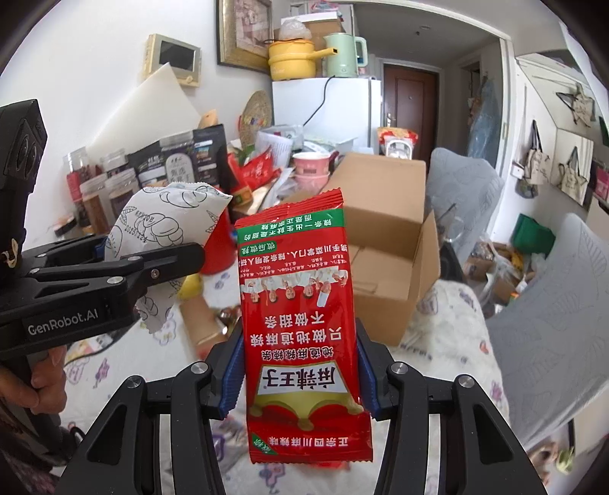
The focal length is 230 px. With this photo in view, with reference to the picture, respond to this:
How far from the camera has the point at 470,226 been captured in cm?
50.2

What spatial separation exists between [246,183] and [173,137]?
21.5cm

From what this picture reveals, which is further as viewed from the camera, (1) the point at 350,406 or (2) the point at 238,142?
(2) the point at 238,142

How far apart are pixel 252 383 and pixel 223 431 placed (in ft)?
0.49

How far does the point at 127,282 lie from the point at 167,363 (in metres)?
0.26

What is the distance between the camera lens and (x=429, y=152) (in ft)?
10.23

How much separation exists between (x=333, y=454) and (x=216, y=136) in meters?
0.53

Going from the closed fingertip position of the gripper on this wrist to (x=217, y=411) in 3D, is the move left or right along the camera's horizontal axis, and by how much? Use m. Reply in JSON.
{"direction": "left", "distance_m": 0.027}

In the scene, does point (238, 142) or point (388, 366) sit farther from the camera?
point (238, 142)

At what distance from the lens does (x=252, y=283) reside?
104 mm

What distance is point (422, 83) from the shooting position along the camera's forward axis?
2.50m

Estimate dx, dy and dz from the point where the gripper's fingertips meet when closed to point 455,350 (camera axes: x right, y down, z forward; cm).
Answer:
(21.9, 9.1, 13.2)

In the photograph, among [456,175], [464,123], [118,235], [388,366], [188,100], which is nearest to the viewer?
[388,366]

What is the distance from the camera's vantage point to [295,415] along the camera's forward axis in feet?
0.28

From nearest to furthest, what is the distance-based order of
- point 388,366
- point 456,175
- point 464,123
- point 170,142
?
point 388,366, point 170,142, point 456,175, point 464,123

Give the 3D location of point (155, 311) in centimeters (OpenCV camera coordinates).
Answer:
(-8.7, 3.1, 12.0)

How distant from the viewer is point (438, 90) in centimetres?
239.4

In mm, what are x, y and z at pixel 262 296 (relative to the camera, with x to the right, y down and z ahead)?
(-16, 16, 101)

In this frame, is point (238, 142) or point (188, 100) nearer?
point (188, 100)

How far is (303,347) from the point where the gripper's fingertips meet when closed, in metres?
0.04

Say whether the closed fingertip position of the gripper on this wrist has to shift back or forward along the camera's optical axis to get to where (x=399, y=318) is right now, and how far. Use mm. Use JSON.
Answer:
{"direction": "forward", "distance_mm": 127}

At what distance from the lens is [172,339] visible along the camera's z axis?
12.03 inches

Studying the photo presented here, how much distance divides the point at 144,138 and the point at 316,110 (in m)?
0.76

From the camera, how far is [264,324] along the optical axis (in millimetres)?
98

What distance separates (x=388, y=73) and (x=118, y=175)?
398.5cm

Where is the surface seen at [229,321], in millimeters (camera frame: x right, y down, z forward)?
(-88, 78, 279)

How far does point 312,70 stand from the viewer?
830mm
